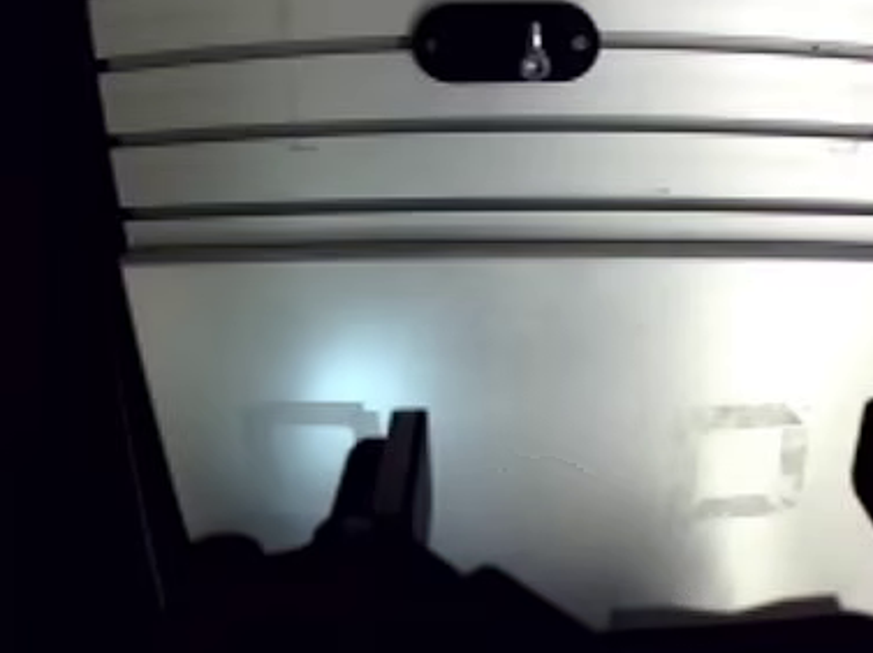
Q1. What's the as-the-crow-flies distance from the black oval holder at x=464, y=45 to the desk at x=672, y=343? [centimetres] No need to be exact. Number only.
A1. 23

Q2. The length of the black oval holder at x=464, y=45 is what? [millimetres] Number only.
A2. 107

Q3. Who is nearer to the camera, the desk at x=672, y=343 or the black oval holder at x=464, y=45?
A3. black oval holder

